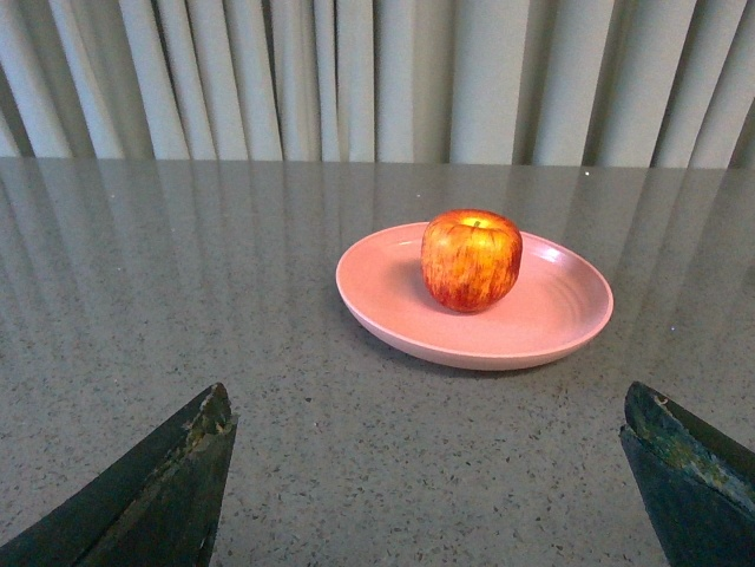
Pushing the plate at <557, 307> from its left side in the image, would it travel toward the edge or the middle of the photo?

the edge

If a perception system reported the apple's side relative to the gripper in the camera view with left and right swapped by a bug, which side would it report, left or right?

left

